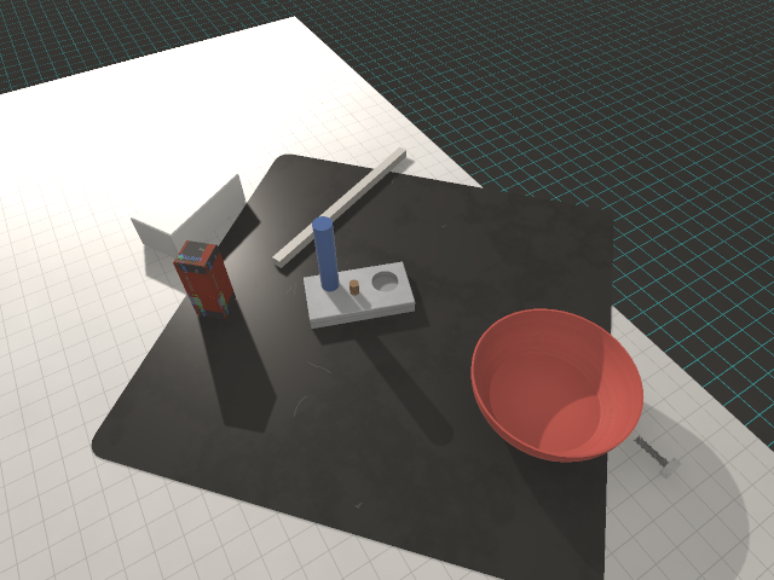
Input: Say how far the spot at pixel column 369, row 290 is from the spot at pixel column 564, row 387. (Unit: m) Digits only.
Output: 0.17
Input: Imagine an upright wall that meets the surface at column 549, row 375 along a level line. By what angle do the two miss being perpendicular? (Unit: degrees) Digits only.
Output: 0
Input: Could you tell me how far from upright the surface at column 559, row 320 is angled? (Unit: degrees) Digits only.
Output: 12
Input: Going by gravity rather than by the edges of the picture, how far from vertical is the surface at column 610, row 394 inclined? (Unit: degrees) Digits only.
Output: 36
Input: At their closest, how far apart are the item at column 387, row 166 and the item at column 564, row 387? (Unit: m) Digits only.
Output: 0.19
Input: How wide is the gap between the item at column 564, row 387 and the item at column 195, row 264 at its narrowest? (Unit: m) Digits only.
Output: 0.20
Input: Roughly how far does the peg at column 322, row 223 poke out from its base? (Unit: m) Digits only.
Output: 0.07
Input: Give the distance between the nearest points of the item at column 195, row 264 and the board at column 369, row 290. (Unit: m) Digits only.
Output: 0.06
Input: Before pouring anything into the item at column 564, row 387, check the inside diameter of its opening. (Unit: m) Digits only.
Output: 0.11
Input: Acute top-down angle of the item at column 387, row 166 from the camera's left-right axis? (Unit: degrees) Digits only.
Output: 54
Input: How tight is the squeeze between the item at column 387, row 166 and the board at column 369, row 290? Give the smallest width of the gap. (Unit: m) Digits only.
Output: 0.03
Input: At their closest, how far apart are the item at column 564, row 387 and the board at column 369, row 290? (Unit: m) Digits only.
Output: 0.07
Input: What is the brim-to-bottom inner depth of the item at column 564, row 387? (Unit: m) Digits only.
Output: 0.03
